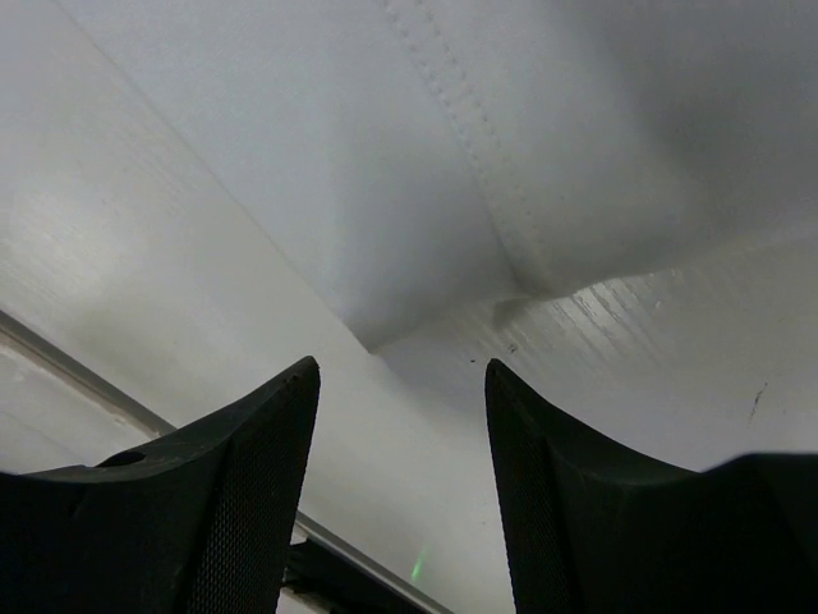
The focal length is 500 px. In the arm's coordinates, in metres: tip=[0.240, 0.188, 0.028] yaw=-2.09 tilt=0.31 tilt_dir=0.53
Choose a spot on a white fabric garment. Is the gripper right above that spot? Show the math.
White fabric garment: at (436, 154)
Spot straight below the gripper: (417, 327)
Gap right in the picture: about 0.006 m
Gap up in the picture: about 0.061 m
Picture right, in the arm's axes = (cos(yaw), sin(yaw)) = (cos(-2.09), sin(-2.09)) = (-0.496, -0.868)
Picture up, in the arm's axes = (-sin(yaw), cos(yaw)) = (0.868, -0.496)
Move = gap right * picture right + gap up * picture up = 0.006 * (-0.496, -0.868) + 0.061 * (0.868, -0.496) = (0.050, -0.035) m
Target = tip + move = (0.240, 0.188) + (0.050, -0.035) = (0.290, 0.153) m
Length of the move = sqrt(0.050^2 + (-0.035)^2) = 0.061 m
Lined up (within 0.02 m)? 0.061 >= 0.02, so no
